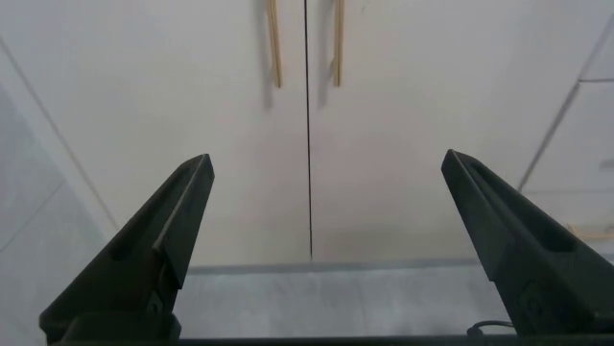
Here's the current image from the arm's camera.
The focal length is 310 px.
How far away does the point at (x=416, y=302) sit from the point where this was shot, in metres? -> 0.768 m
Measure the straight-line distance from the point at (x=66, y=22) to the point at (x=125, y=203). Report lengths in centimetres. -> 30.7 cm
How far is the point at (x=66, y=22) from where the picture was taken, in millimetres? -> 365 mm
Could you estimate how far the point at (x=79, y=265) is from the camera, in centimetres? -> 55.5 cm
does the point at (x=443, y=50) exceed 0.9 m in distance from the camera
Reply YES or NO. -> NO
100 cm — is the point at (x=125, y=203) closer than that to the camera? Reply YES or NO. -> YES
